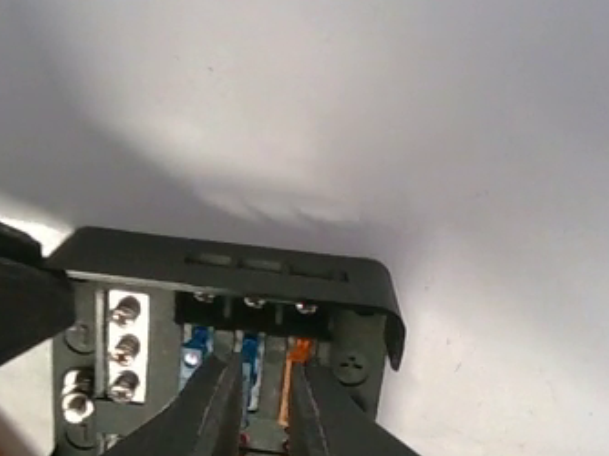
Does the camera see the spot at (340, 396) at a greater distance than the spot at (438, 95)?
no
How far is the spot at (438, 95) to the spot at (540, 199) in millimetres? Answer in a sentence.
The actual distance between the spot at (438, 95) and the spot at (540, 199) is close to 37 millimeters.
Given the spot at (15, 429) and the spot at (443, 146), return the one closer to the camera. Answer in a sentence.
Of the spot at (15, 429) and the spot at (443, 146), the lower depth value goes to the spot at (443, 146).
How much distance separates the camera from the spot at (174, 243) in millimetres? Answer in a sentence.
The distance from the camera to the spot at (174, 243) is 184 millimeters.
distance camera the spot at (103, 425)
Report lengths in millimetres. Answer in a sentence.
The spot at (103, 425) lies at roughly 185 millimeters from the camera.
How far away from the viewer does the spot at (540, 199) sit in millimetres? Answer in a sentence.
Looking through the camera, the spot at (540, 199) is about 183 millimeters away.
